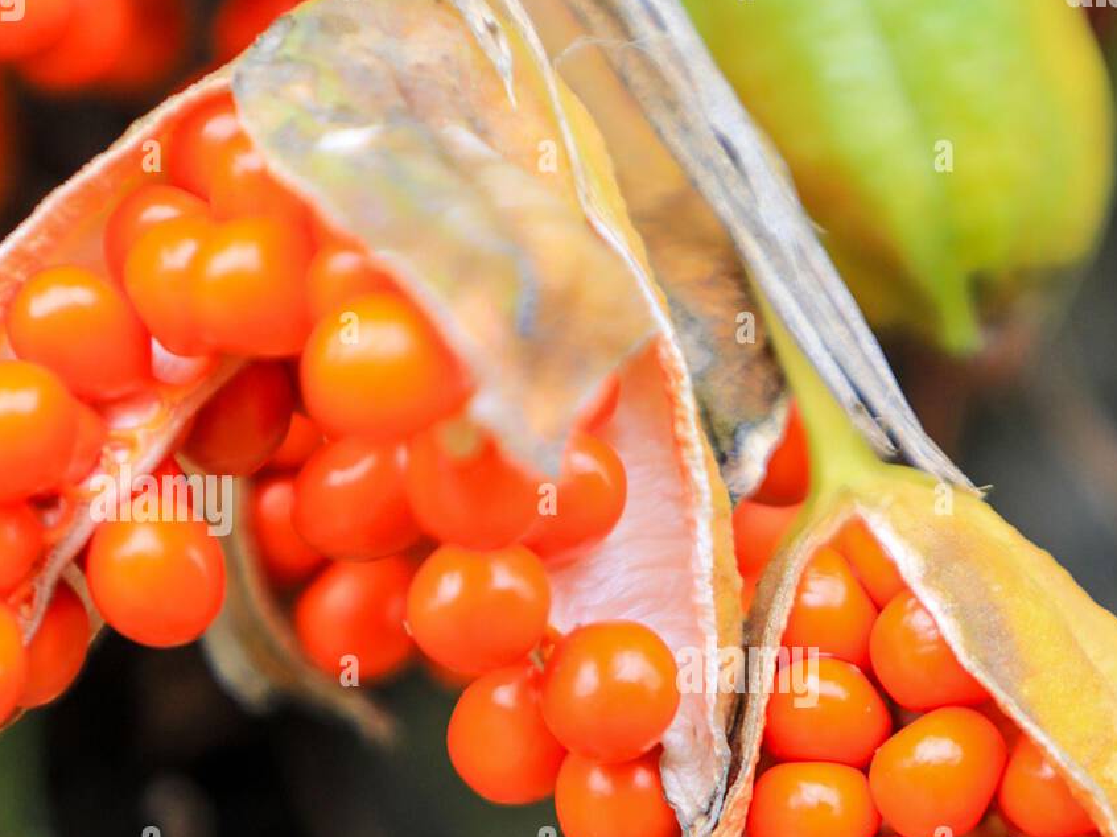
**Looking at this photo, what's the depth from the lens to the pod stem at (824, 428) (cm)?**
about 14.8 cm

